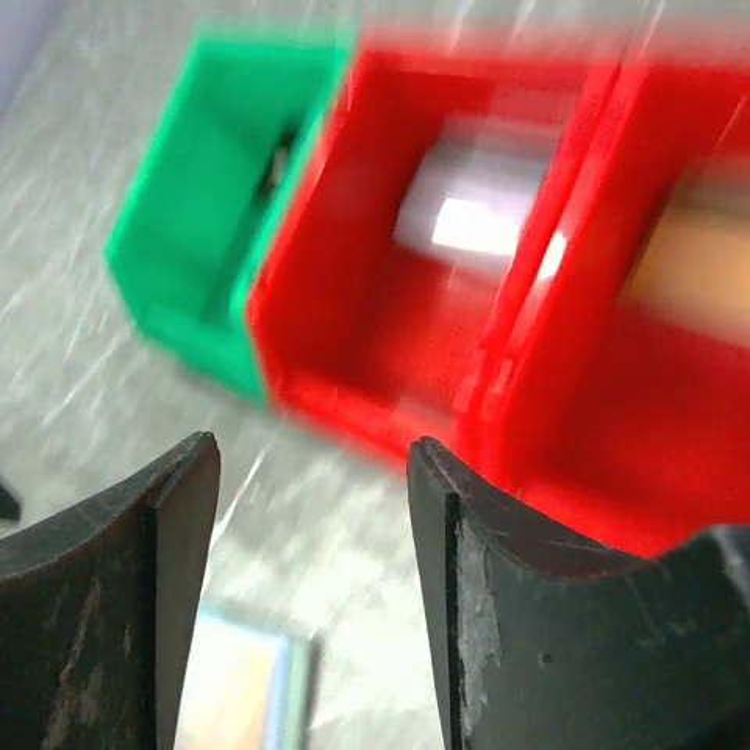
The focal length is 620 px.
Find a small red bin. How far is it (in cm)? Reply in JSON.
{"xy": [378, 336], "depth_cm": 32.7}
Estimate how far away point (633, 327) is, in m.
0.26
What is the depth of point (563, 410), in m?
0.26
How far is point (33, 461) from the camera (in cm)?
47.4
